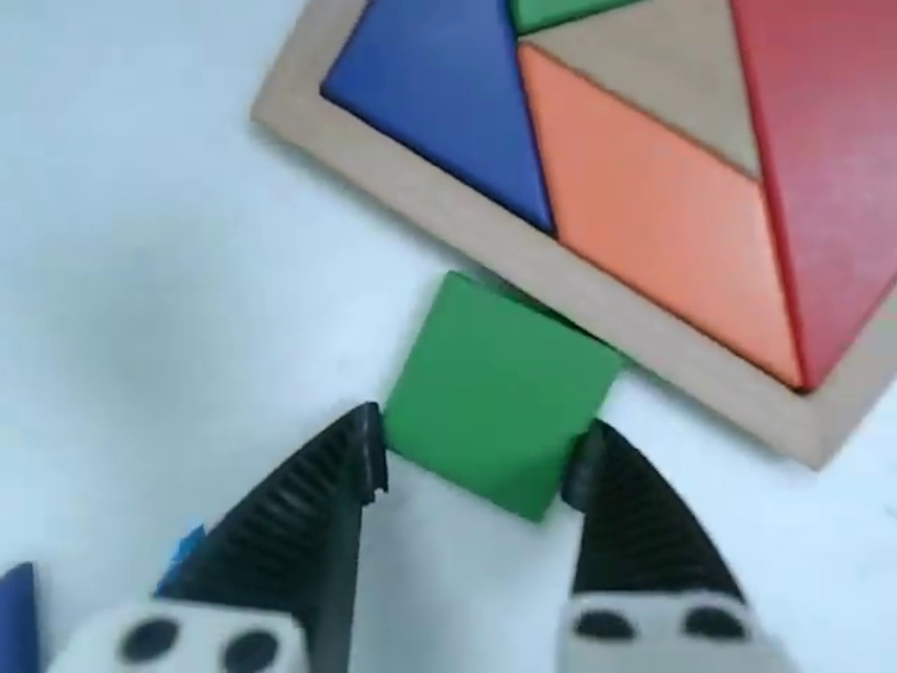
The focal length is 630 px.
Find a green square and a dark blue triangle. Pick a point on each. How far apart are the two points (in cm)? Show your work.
Green square: at (499, 386), depth ≈ 12.3 cm
Dark blue triangle: at (425, 69), depth ≈ 11.7 cm
Gap in the image plane ≈ 6.0 cm
Depth gap = 12.3 - 11.7 = 0.6 cm
Distance = sqrt(gap in the image plane^2 + depth gap^2) = sqrt(6.0^2 + 0.6^2) = 6.0 cm
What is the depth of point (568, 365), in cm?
12.0
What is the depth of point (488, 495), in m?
0.126
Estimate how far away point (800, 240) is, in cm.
11.2
